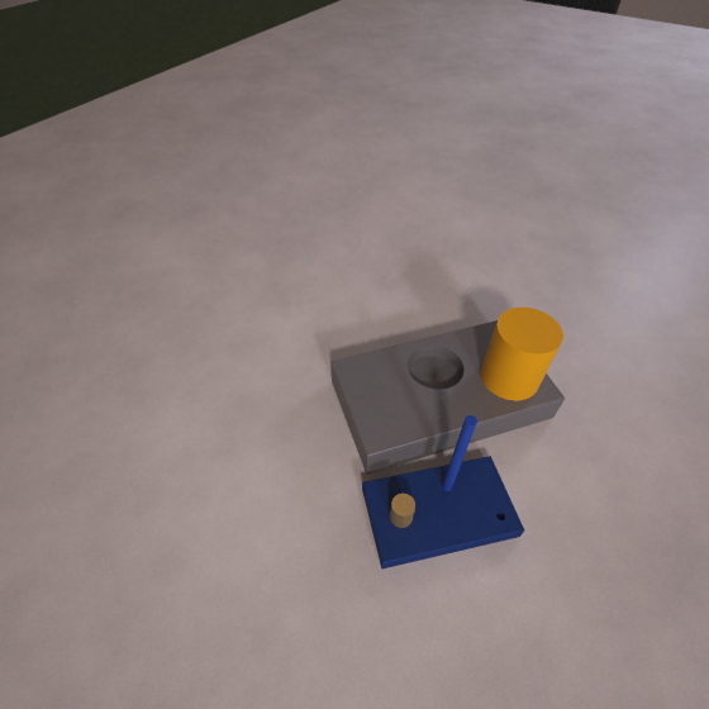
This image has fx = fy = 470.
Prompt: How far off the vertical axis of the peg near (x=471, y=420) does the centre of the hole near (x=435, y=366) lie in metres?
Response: approx. 0.07 m

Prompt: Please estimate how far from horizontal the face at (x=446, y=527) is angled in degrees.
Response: approx. 0 deg

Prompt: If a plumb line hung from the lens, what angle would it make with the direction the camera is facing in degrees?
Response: approx. 41 deg

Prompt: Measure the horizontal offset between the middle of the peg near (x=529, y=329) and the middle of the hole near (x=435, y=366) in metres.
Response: approx. 0.04 m

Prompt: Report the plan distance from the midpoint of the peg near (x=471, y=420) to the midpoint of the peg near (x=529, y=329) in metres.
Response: approx. 0.07 m

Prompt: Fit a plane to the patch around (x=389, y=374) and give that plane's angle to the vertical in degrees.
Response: approx. 90 deg

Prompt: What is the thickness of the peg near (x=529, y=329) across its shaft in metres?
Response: approx. 0.03 m

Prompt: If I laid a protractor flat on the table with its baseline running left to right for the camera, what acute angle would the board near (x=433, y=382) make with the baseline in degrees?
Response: approx. 18 deg

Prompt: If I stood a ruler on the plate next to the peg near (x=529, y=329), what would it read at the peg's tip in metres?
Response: approx. 0.04 m

